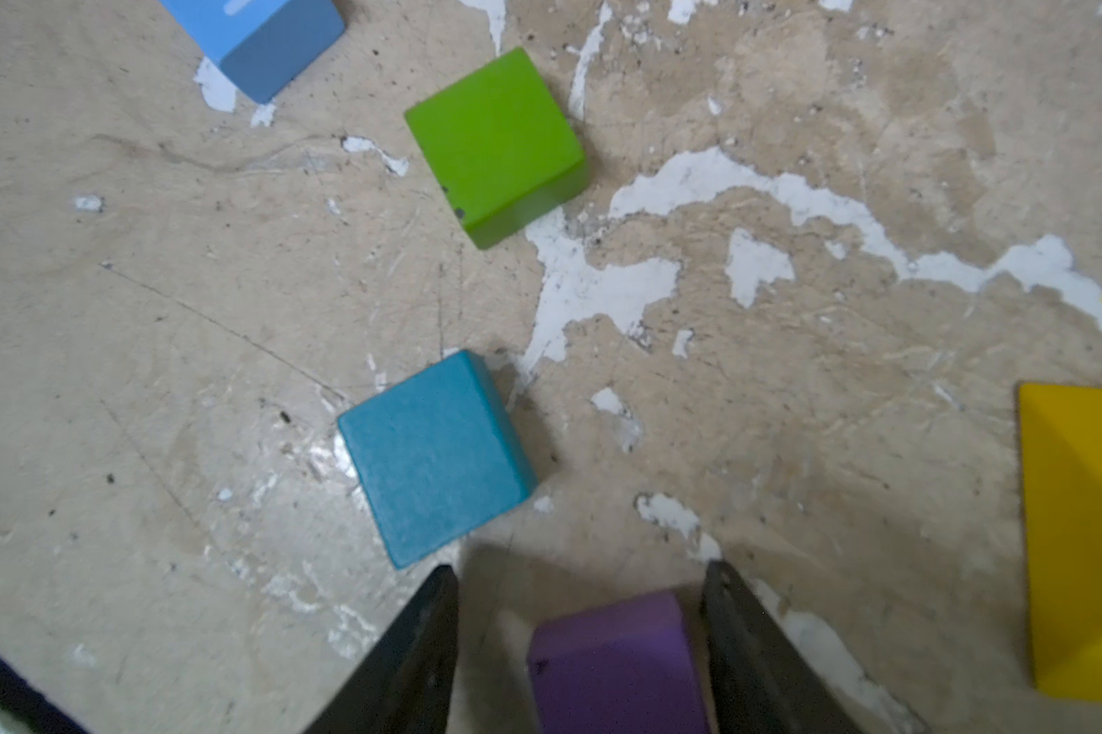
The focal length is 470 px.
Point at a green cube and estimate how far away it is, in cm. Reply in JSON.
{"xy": [498, 145], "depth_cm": 9.9}
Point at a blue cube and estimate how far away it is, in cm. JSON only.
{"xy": [243, 5], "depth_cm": 10.6}
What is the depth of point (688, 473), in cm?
10.3
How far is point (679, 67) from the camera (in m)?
0.117
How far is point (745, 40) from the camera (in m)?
0.118
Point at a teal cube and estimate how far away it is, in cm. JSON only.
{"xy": [436, 460], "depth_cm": 9.0}
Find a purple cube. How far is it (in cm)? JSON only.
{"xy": [619, 669], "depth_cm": 8.2}
